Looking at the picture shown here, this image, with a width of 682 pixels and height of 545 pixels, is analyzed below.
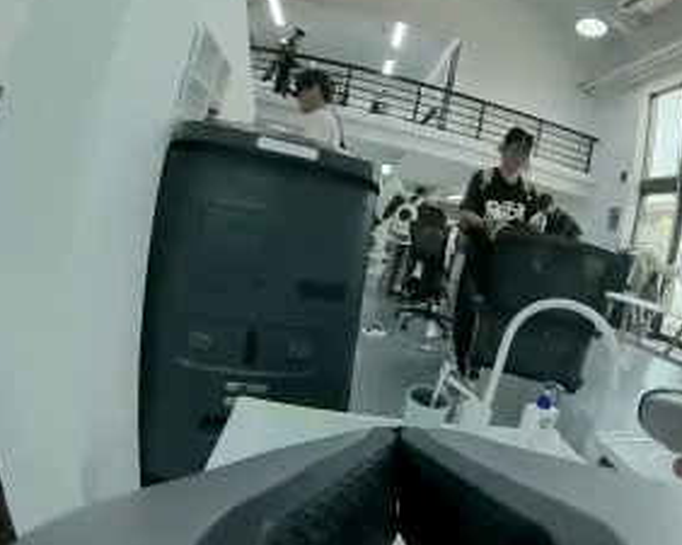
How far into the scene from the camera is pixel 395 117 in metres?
5.447

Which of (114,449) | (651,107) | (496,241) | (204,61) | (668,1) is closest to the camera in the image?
(114,449)

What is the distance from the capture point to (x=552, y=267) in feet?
4.000

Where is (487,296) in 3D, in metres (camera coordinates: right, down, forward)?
(0.591, 0.103, 1.403)

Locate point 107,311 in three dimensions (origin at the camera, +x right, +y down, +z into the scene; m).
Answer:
(-0.416, 0.071, 0.605)

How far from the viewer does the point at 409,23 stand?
4.967 meters

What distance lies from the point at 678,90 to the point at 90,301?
7556 millimetres

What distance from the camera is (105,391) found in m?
0.621

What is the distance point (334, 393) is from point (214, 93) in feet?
7.391

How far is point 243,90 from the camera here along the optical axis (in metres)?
3.188

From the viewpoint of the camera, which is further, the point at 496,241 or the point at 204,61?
the point at 204,61

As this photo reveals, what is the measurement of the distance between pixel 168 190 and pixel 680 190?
22.038 ft

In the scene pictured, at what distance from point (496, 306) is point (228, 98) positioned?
8.325ft

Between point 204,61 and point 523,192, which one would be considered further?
point 204,61

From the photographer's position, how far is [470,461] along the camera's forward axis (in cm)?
8.1

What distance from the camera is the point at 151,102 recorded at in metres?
0.588

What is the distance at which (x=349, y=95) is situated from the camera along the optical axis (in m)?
5.548

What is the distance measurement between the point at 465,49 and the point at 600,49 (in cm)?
271.4

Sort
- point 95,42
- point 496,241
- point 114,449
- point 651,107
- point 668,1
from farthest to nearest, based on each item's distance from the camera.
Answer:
point 651,107, point 668,1, point 496,241, point 114,449, point 95,42

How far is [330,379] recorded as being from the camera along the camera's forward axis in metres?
0.919

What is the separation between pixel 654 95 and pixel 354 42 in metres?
5.382

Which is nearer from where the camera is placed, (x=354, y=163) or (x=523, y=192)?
(x=354, y=163)

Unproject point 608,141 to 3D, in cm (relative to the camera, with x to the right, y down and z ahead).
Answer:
(475.4, -233.7, 526.5)
